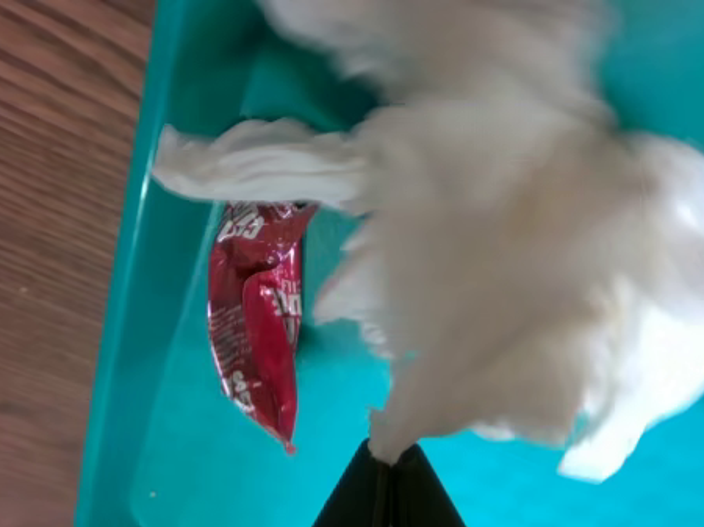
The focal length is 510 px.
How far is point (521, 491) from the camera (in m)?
0.19
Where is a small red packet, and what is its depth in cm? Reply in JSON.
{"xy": [255, 258], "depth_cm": 12.8}
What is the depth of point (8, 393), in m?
0.19
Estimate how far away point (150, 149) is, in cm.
10.7
